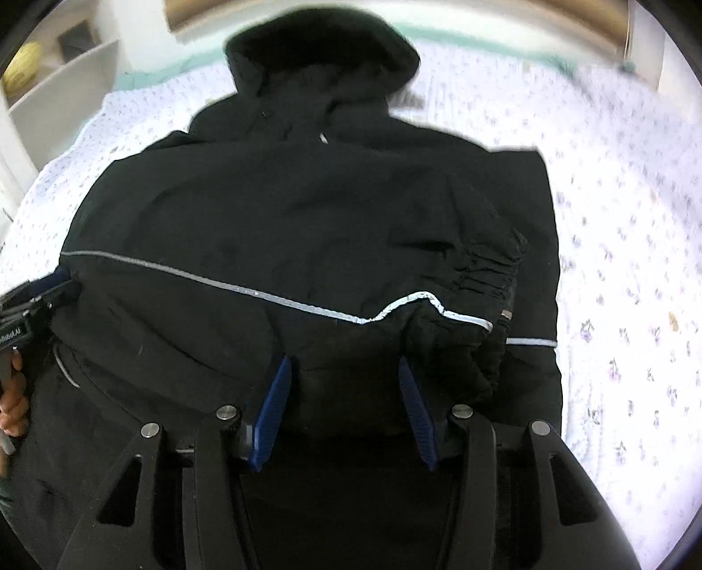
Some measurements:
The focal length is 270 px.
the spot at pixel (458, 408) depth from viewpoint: 7.9 cm
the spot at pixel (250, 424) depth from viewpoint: 7.2 cm
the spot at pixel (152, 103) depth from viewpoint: 46.5 cm
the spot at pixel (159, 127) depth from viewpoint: 34.7 cm
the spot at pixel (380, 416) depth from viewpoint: 11.0 cm
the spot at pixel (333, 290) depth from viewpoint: 13.7 cm
